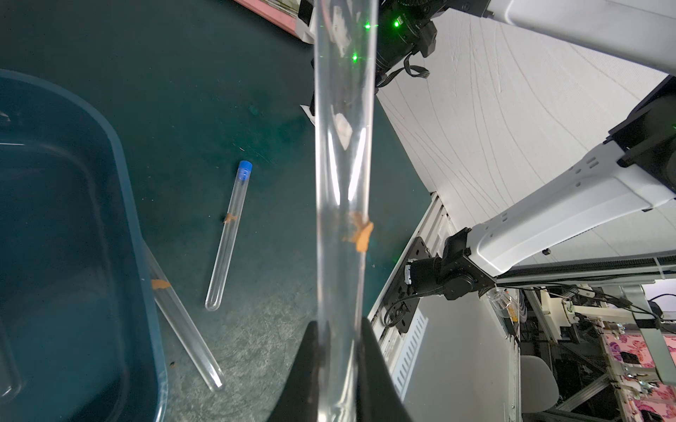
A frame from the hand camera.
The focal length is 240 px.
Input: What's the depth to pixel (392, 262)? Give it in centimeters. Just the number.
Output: 44.7
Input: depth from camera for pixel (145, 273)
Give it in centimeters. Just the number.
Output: 15.6
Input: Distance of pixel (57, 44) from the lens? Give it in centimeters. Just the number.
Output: 21.1
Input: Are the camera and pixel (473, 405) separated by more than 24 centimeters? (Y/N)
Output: Y
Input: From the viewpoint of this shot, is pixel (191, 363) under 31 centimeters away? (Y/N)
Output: Y
